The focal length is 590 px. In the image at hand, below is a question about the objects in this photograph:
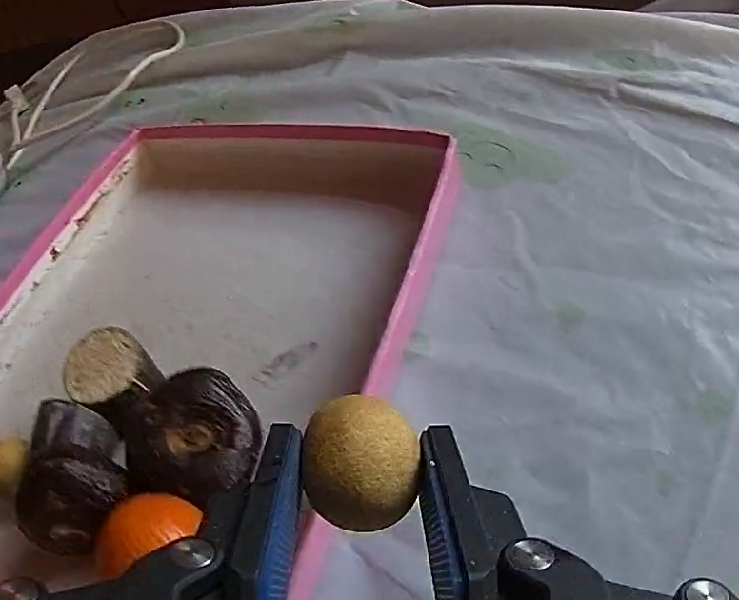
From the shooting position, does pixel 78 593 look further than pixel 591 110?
No

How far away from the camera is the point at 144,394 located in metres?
0.202

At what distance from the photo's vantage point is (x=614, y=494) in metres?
0.169

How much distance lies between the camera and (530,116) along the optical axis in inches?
11.77

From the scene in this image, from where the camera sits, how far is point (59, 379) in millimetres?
237

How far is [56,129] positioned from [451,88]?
0.300 metres

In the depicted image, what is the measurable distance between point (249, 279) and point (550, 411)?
140 millimetres

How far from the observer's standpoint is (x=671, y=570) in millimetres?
147

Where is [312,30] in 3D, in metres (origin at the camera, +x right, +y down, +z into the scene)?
(-0.040, -0.194, 0.389)

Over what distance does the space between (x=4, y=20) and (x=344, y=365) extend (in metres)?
1.303

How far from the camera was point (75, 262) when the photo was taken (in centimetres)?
28.4

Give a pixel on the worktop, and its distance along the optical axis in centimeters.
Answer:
[696,243], 22.5 centimeters

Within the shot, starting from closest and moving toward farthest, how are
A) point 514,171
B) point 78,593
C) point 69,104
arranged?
point 78,593, point 514,171, point 69,104

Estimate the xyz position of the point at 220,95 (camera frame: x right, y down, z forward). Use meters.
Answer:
(-0.103, -0.142, 0.382)

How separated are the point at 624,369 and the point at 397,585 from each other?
109mm

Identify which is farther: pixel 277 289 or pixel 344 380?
pixel 277 289

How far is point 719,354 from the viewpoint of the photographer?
0.626ft

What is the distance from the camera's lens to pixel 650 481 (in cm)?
16.8
